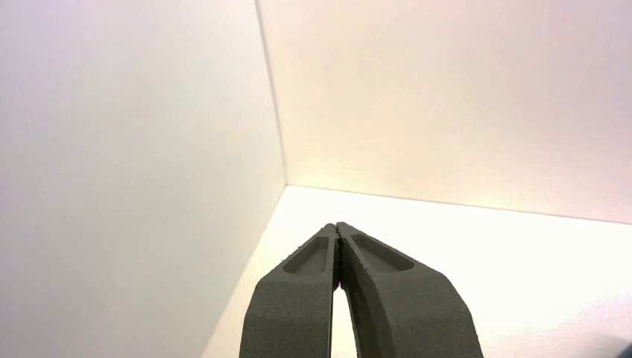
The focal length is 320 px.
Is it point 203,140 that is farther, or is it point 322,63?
point 322,63

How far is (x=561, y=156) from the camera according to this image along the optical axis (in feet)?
1.868

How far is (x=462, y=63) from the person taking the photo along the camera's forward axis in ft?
1.682

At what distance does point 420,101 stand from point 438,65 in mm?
69

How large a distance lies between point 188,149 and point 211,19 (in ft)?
0.583

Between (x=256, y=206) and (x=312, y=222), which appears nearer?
(x=256, y=206)

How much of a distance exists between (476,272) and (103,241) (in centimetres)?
57.5

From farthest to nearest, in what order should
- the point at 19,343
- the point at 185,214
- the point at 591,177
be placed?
the point at 591,177 > the point at 185,214 > the point at 19,343

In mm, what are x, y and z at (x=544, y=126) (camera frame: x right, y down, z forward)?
(390, -92, 544)

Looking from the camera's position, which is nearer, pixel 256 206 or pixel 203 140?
pixel 203 140

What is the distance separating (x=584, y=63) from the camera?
18.42 inches

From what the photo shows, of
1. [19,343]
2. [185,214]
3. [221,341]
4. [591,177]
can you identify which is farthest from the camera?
[591,177]

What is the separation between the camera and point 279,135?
2.326 ft

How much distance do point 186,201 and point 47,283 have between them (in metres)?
0.183

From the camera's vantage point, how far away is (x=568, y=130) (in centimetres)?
53.8

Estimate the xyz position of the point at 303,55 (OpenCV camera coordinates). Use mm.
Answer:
(-20, -223, 576)

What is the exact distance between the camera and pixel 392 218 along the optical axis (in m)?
0.694

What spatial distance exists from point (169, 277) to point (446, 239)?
50.1 cm

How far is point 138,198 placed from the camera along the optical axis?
35.2cm

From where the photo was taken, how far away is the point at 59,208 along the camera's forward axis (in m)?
0.270

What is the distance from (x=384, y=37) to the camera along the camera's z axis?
519 mm

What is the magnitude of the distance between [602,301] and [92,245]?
2.367 feet

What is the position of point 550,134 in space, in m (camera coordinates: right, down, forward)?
(0.404, -0.078, 0.550)
